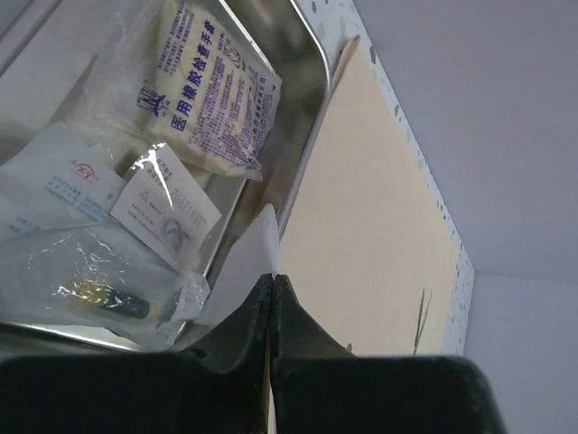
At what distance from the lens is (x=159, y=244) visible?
0.609 ft

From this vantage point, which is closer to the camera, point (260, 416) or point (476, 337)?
point (260, 416)

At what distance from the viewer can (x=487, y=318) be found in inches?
38.01

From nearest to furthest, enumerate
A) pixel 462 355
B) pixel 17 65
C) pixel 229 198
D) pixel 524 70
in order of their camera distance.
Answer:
1. pixel 17 65
2. pixel 229 198
3. pixel 524 70
4. pixel 462 355

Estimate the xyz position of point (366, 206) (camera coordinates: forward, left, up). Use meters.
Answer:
(0.411, -0.083, 0.016)

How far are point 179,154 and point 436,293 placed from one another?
0.622 meters

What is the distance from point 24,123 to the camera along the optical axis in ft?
0.470

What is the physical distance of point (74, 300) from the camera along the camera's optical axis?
15.6 cm

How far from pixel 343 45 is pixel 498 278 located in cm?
89.3

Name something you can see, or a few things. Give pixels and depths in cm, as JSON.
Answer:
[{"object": "thin white packet", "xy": [247, 261], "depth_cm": 16.3}]

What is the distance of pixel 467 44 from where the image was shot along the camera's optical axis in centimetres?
38.8

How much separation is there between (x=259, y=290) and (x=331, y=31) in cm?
31.2

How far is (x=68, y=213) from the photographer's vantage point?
0.147 m

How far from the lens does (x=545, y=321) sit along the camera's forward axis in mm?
893

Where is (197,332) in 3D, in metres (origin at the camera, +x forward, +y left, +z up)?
(0.218, 0.061, -0.070)

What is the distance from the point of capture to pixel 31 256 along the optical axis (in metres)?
0.138

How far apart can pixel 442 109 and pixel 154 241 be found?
1.461 ft

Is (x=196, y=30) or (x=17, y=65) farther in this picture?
(x=196, y=30)
